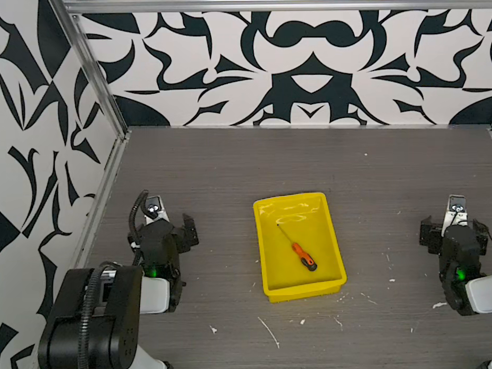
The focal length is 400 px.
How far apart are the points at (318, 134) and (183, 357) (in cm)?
71.9
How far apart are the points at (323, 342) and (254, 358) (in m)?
0.147
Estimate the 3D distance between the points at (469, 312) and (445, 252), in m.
0.116
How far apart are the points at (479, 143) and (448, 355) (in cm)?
67.5
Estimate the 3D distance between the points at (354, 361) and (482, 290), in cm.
30.8
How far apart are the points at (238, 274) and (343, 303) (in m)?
0.251
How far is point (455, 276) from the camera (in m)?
0.749
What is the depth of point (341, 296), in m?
0.899
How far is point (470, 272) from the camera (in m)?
0.750
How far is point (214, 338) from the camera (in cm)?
85.0
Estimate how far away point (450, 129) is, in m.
1.259
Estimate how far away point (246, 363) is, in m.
0.813
